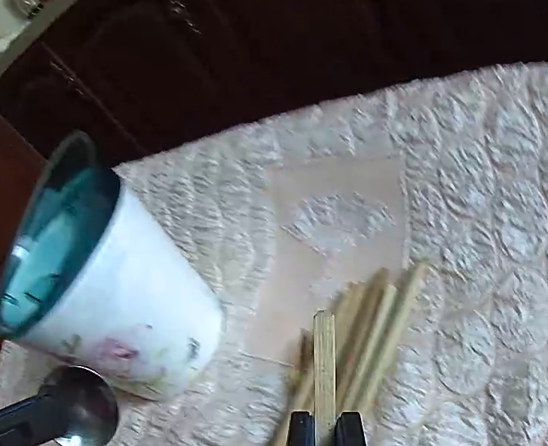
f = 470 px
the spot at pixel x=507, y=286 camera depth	20 centimetres.
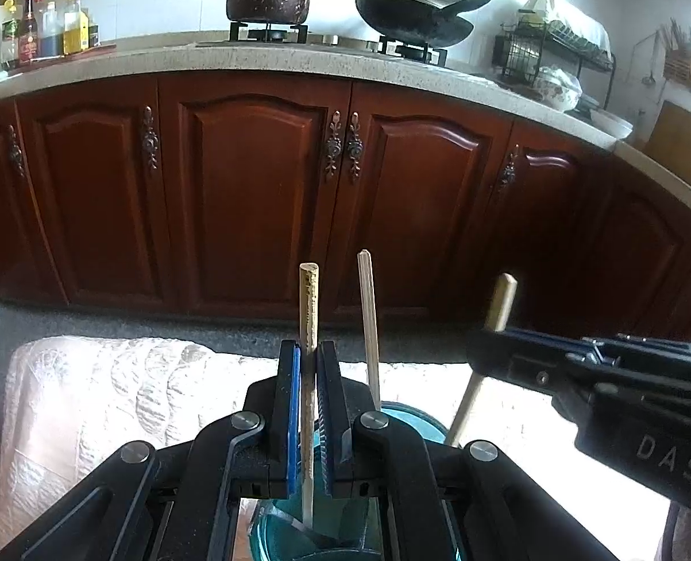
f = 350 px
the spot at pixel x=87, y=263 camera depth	79 centimetres.
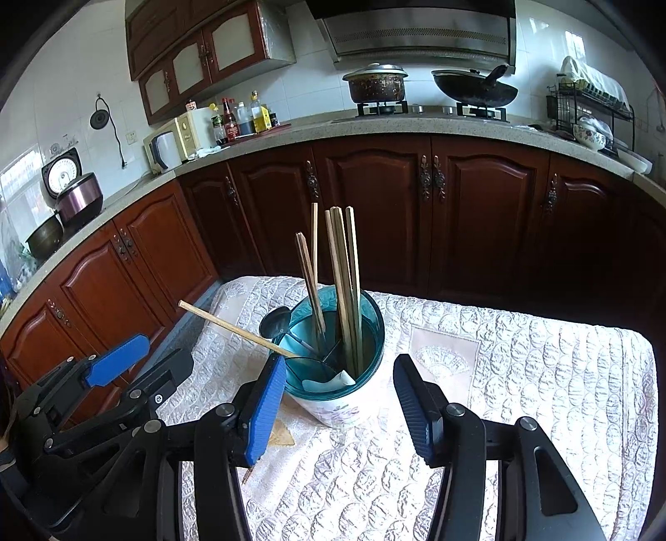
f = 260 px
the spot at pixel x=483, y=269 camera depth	85 centimetres.
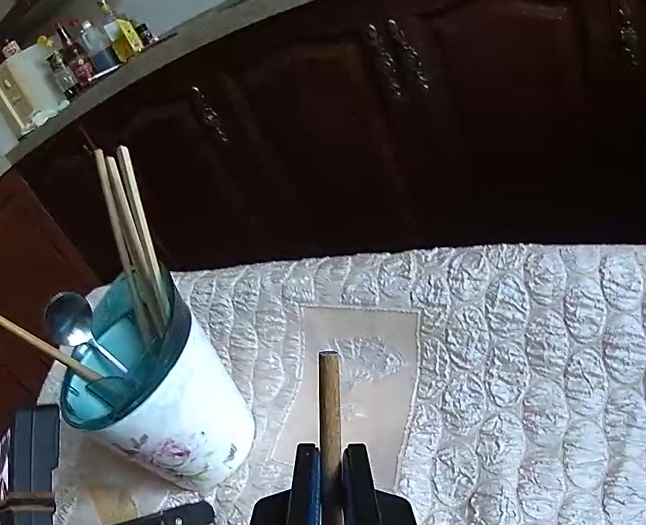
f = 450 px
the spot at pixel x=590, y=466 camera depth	21 centimetres.
